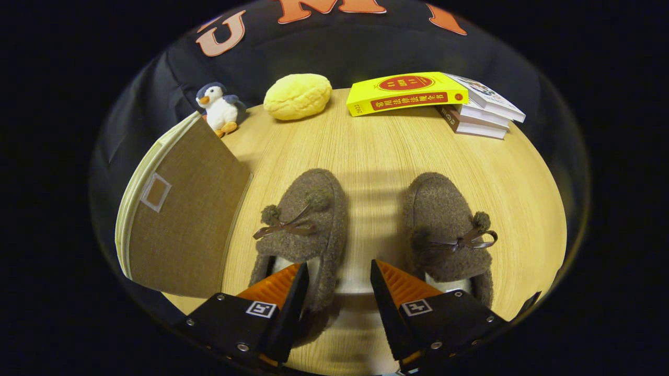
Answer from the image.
Which one is more in the foreground, the point at column 412, row 213 or the point at column 390, row 209?

the point at column 412, row 213

Measure how far the point at column 349, row 179 and the point at column 390, row 209 are from each other. Roughly is fine.

3 inches

I'd like the distance from the camera to the point at column 362, row 308. Roughly is fine.

6 inches

Say whether the point at column 289, row 104 is located less than 20 inches from the camera that shot this. True or false?

true

Which of these two is further from the camera: the point at column 426, row 152, the point at column 438, row 246?

the point at column 426, row 152

Report the depth value at the point at column 349, row 179. Roughly is fine.

10 inches

